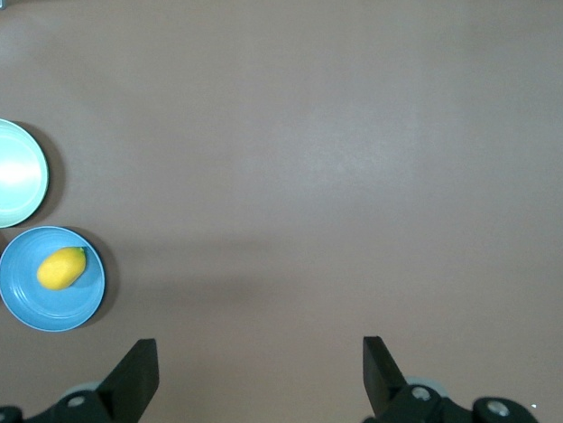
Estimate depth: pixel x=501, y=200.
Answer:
24.6 inches
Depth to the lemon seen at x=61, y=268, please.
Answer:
23.2 inches
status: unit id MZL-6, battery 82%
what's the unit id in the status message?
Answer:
the unit id is MZL-6.
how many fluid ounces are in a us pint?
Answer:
16 fluid ounces
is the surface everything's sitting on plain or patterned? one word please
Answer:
plain
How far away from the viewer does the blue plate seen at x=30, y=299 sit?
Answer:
26.1 inches
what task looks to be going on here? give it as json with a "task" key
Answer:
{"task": "unclear, possibly moving a lemon on or off a plate"}
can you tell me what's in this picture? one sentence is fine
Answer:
a yellow lemon sits on a blue plate next to a pale turquoise plate at the left, with two black gripper fingers at the bottom of a mostly empty grayish surface.
